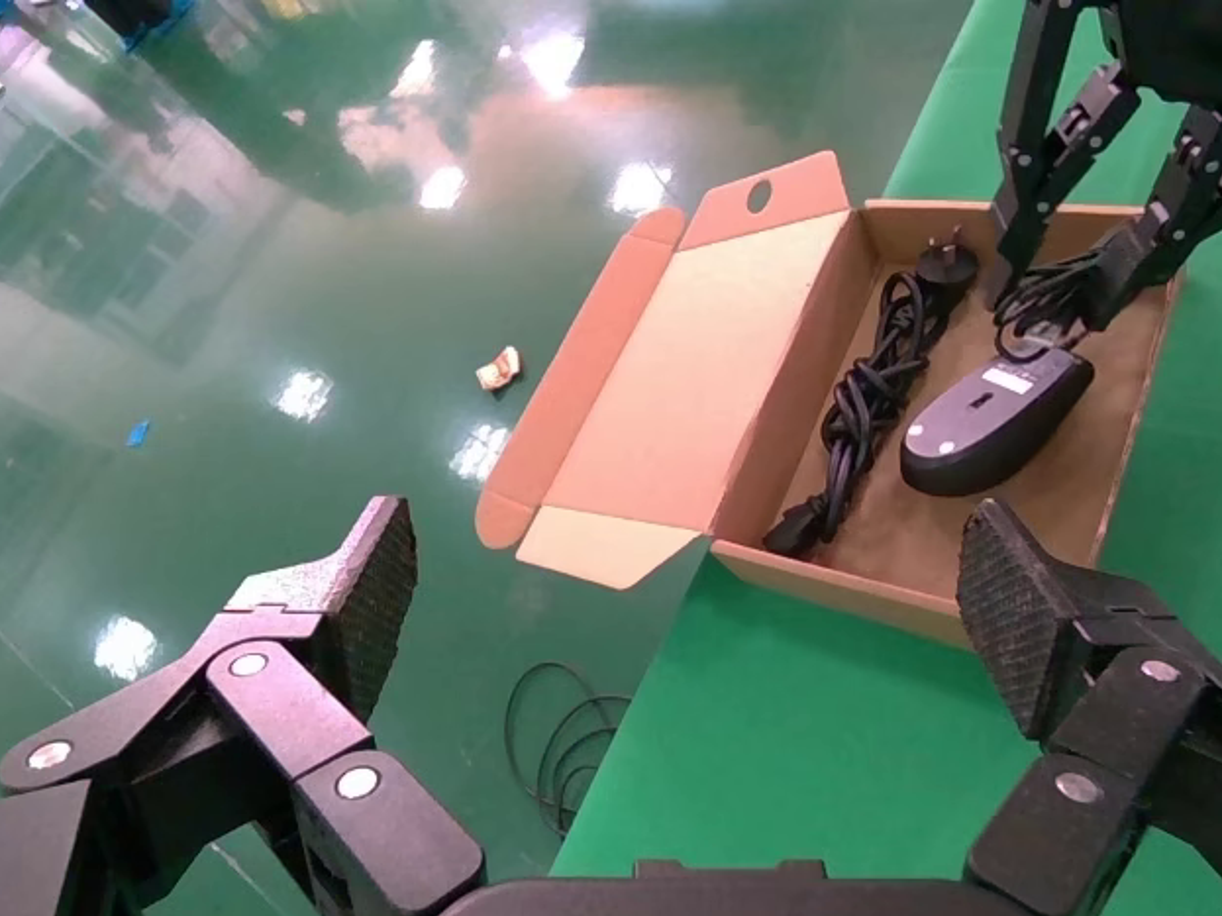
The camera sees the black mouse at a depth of 0.420 m.
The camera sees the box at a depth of 0.544 m.
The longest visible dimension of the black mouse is 0.102 m.
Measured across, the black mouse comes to 0.052 m.
